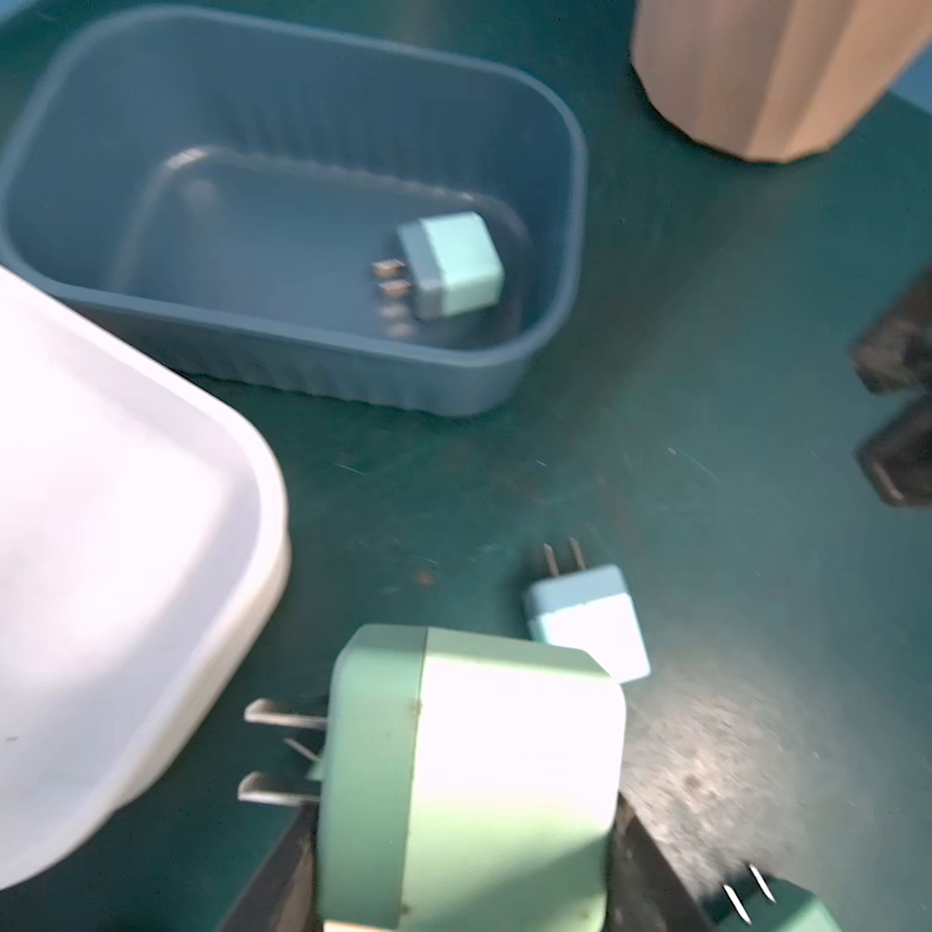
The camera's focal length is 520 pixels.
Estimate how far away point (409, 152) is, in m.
0.291
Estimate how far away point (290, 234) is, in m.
0.287
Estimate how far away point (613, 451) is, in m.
0.264
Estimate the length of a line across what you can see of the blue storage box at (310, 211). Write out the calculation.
Actual size ≈ 24.1 cm
Endpoints: (2, 155), (578, 260)
Size in the image = sqrt((578 - 2)^2 + (260 - 155)^2) = 585 px
